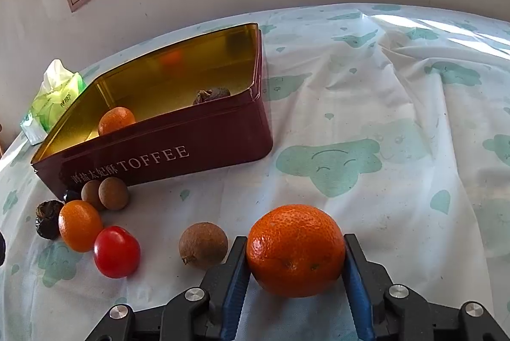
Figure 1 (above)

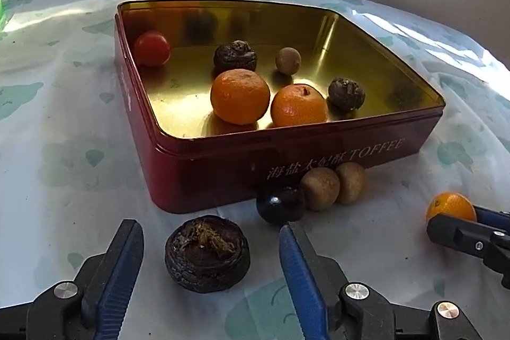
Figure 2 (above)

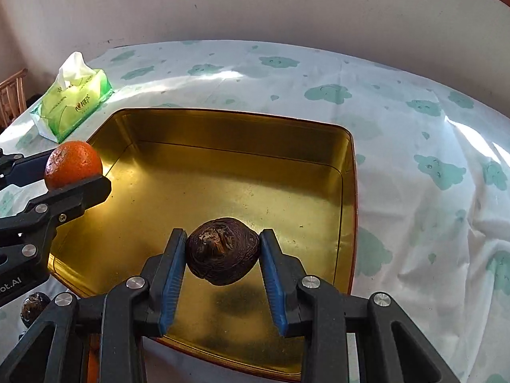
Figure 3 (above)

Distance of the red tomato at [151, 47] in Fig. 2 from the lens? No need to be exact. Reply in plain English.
The camera sees the red tomato at [151, 47] in Fig. 2 at a depth of 25 centimetres.
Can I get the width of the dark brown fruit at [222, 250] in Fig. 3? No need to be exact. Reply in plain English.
In reality, the dark brown fruit at [222, 250] in Fig. 3 is 3 centimetres wide.
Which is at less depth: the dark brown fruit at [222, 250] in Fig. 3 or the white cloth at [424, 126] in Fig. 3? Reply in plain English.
Comparing the dark brown fruit at [222, 250] in Fig. 3 with the white cloth at [424, 126] in Fig. 3, the nearer to the camera is the dark brown fruit.
